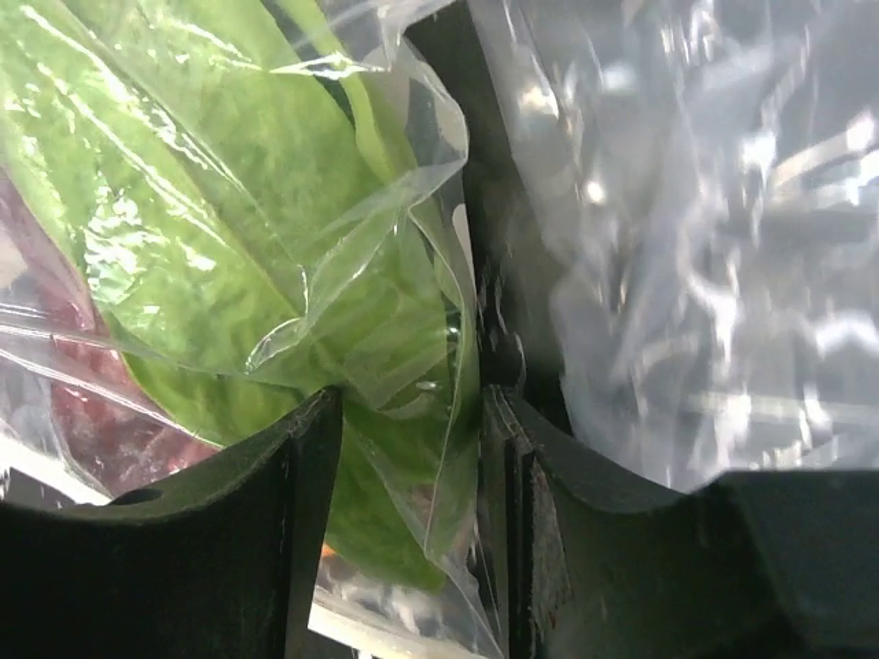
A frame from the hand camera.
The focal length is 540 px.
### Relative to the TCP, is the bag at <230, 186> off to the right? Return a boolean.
false

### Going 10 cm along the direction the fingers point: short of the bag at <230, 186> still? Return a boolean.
false

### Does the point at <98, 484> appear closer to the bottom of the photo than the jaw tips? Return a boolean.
true

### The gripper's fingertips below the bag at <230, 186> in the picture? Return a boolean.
true

